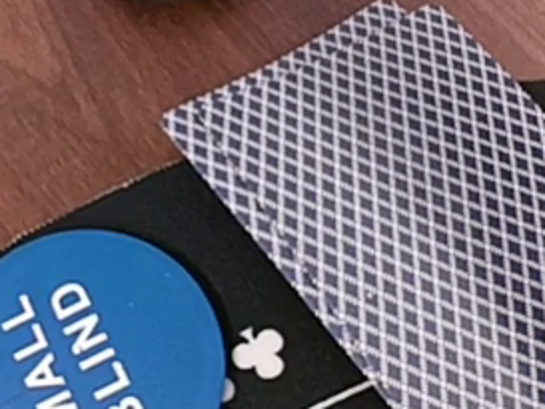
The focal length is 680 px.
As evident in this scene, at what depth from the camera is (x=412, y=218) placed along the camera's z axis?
0.12 m

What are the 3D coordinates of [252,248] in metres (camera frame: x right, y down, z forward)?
(-0.004, 0.008, 0.120)

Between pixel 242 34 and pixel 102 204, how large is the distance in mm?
51

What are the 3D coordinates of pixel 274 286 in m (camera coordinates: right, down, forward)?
(0.000, 0.014, 0.117)

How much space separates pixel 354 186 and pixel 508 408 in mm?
49

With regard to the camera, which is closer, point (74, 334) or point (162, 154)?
point (74, 334)

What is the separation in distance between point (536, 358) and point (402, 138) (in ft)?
0.16

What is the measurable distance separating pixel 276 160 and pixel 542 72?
0.07 meters

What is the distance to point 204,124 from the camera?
126 mm

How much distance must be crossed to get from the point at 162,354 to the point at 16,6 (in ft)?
0.31

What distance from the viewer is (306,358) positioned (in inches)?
4.39

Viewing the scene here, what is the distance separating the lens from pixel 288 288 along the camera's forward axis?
11.7 cm

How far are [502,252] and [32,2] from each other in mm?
118

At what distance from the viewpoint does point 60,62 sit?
5.56 inches

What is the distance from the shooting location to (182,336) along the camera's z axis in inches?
4.27

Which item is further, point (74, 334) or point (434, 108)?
point (434, 108)

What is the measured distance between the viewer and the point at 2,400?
0.10m

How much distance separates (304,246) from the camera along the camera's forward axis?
0.382 ft

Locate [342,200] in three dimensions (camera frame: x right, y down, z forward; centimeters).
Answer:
(1.3, -0.1, 12.3)

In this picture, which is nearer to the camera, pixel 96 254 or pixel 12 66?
pixel 96 254

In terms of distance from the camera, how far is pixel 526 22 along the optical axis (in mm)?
155
